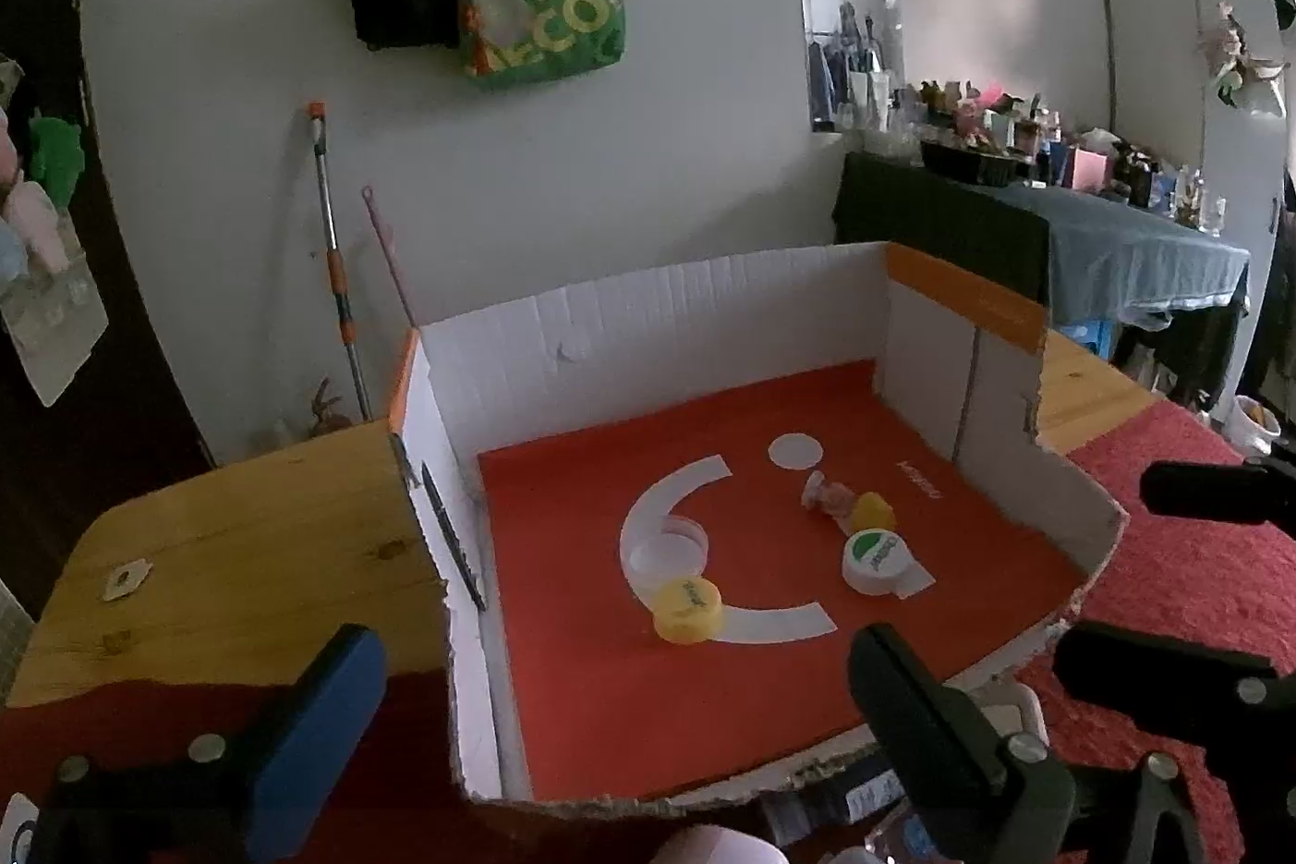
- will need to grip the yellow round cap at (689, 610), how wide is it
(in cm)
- Best guess: 3.0 cm.
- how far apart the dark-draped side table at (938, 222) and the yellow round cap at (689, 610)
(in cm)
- It's about 106.8 cm.
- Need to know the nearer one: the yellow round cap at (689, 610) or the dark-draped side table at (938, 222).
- The yellow round cap is the nearer one.
